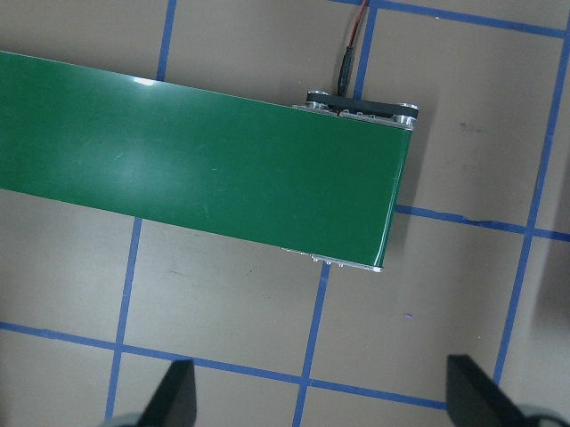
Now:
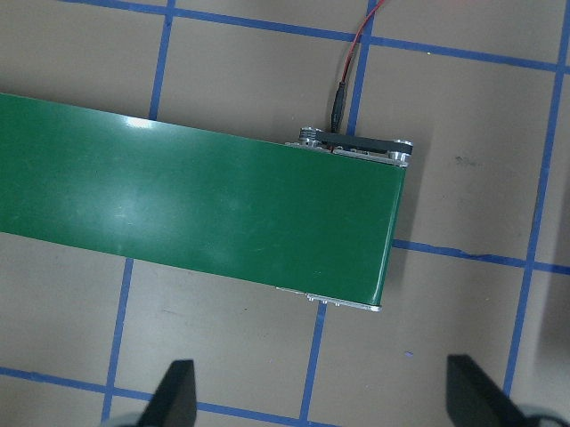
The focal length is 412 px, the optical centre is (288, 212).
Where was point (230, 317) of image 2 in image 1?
[235, 278]
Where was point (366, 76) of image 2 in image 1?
[373, 40]
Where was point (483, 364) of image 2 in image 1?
[480, 327]
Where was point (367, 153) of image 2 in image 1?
[373, 116]
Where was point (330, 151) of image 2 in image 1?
[337, 114]
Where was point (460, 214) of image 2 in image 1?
[463, 181]
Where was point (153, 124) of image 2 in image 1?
[161, 84]
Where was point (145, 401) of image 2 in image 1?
[153, 358]
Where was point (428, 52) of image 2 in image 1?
[437, 17]
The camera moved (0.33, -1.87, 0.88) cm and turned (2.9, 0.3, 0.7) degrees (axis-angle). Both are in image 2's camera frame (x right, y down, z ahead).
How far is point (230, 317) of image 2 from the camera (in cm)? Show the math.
Same point in image 1: (235, 278)
Lens distortion: small
Without the rotation = (235, 278) rotated by (-2.9, -0.3, -0.7) degrees = (233, 300)
Parallax in y = 300 − 317 = -17 px
Pixels from centre = 300 − 212 = 88 px
Depth = (focal length × move down − pixels from centre × move ahead) / parallax = (412 × (-1.87) − 88 × 0.88) / (-17) = (-770.44 − 77.44) / (-17) = -847.88 / (-17) = 49.9 cm
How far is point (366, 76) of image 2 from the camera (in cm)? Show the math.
Same point in image 1: (373, 40)
Lens distortion: small
Without the rotation = (373, 40) rotated by (-2.9, -0.3, -0.7) degrees = (367, 63)
Parallax in y = 63 − 76 = -13 px
Pixels from centre = 63 − 212 = -149 px
Depth = (focal length × move down − pixels from centre × move ahead) / parallax = (412 × (-1.87) − (-149) × 0.88) / (-13) = (-770.44 − (-131.12)) / (-13) = -639.32 / (-13) = 49.2 cm
